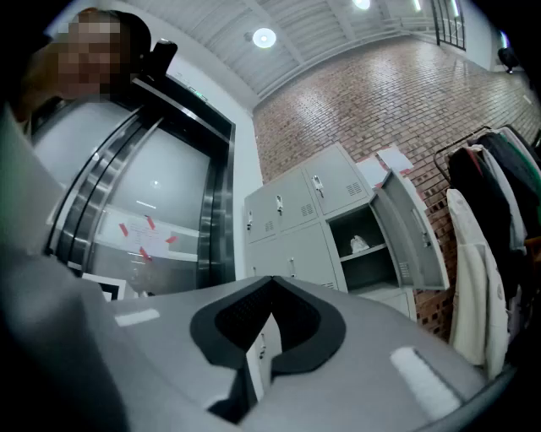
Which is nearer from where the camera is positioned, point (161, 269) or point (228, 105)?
point (161, 269)

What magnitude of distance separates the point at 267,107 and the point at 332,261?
3.337m

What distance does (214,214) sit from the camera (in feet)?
3.474

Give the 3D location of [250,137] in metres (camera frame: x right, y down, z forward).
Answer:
(-0.390, -1.414, 2.131)

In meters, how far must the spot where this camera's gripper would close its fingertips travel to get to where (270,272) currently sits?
0.729

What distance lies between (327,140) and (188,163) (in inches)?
58.84

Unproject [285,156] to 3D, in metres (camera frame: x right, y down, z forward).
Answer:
(0.178, -0.768, 1.595)

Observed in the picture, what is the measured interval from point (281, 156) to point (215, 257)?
57.27 inches

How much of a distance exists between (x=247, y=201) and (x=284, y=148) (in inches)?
41.07

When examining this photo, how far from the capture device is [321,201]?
27.58 inches

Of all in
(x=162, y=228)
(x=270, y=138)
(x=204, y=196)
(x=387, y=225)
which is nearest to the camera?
(x=387, y=225)

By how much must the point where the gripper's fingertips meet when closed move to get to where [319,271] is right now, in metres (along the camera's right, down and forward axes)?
(0.249, 0.234, 0.483)

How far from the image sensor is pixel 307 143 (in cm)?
142.0

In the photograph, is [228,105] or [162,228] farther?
[228,105]

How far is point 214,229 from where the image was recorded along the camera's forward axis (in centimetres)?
98.3

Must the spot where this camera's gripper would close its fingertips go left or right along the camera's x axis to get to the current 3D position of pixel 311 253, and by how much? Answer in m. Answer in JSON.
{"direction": "right", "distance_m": 0.218}

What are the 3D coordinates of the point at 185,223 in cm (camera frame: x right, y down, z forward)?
(-66.1, 6.7, 87.0)

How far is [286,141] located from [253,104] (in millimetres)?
2548

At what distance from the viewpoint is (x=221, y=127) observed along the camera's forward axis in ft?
5.296

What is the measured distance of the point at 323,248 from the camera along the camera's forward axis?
61.7 centimetres

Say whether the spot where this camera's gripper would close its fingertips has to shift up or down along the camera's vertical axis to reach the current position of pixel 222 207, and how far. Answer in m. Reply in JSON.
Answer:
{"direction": "up", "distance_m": 0.106}

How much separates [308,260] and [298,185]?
0.479 m

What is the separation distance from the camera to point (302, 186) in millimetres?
812

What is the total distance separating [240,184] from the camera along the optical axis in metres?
1.306

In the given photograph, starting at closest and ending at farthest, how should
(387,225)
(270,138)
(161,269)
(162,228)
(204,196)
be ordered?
(387,225)
(161,269)
(162,228)
(204,196)
(270,138)

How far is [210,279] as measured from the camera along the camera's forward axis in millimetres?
834
